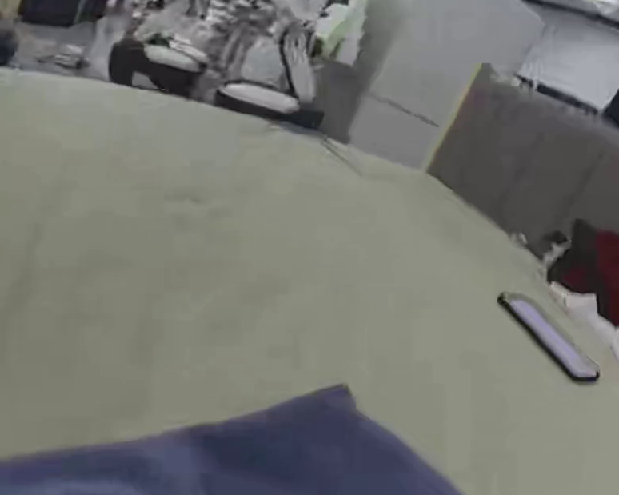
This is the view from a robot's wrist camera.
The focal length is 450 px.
**Question:** Check whether the distance from the camera to the spot at pixel (195,235) is below 0.8 metres.
**Answer:** Yes.

**Question:** What depth would a depth sensor at the camera report for the spot at pixel (463,163)? In m, please. Roughly is fine.
**Answer:** About 1.16 metres.

**Question:** Which lies at the greater depth: the spot at pixel (561,281) or the spot at pixel (157,146)?
**Answer:** The spot at pixel (561,281).

**Question:** From this vantage point, how far off is the spot at pixel (176,296)? In m, please. Roughly is fine.
**Answer:** About 0.29 metres.

**Question:** For this image, determine the depth of the spot at pixel (273,353). In m, please. Roughly is fine.
**Answer:** About 0.27 metres.

**Question:** Report the depth value at the spot at pixel (533,262). In m, please. Roughly is fine.
**Answer:** About 0.82 metres.

